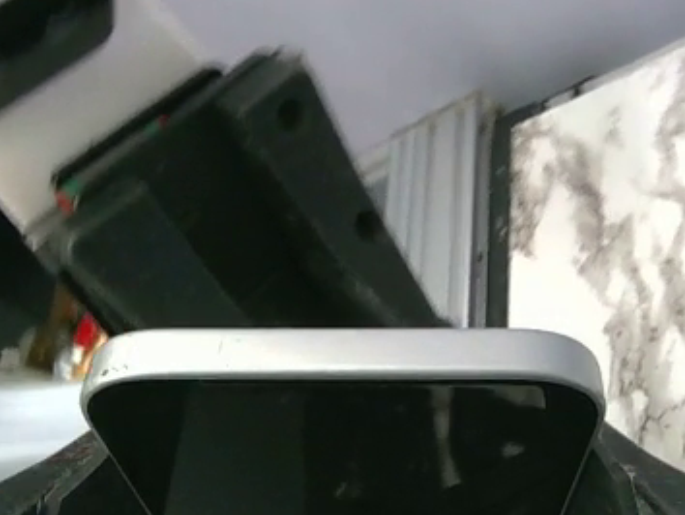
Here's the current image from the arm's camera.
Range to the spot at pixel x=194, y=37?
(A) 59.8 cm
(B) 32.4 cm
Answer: (A) 59.8 cm
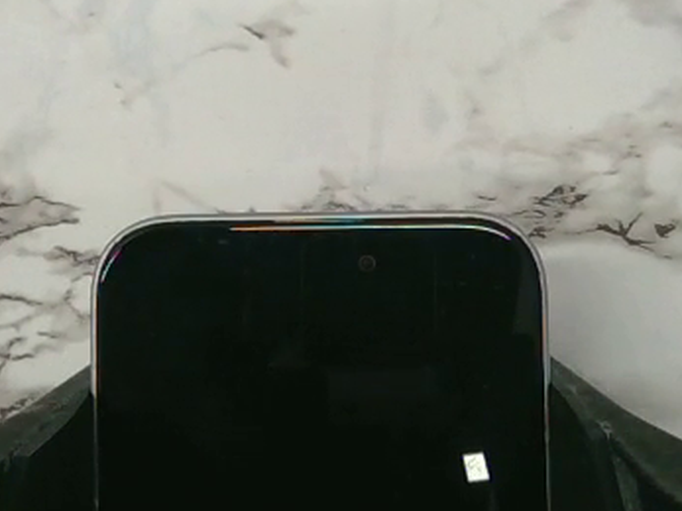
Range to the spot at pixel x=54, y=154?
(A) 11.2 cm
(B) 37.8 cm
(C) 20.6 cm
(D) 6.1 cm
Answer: (C) 20.6 cm
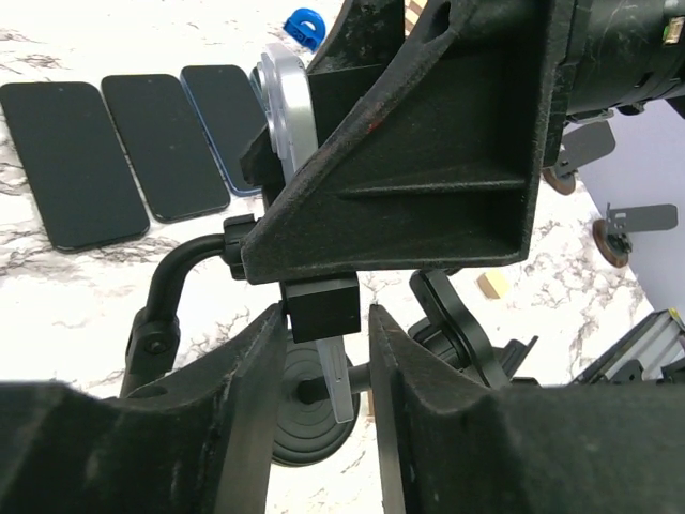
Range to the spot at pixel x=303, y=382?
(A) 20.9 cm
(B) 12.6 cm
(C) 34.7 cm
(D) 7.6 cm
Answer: (C) 34.7 cm
